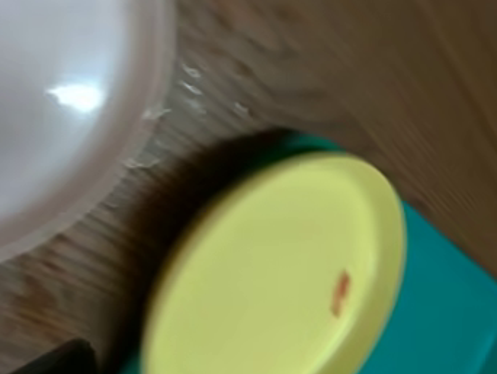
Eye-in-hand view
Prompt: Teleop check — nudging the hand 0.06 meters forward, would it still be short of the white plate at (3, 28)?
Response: Yes

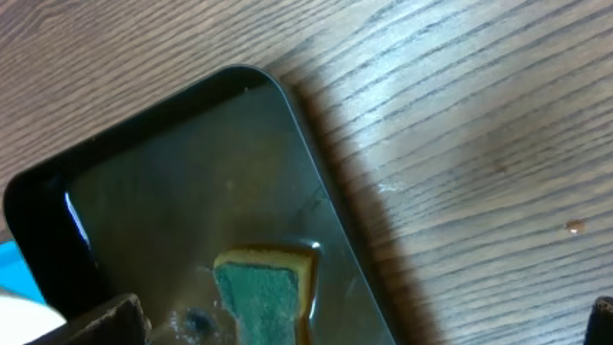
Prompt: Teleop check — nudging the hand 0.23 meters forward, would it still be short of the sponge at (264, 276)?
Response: No

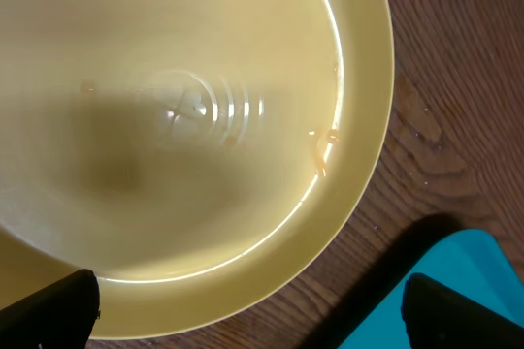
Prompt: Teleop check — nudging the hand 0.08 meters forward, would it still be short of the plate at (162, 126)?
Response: No

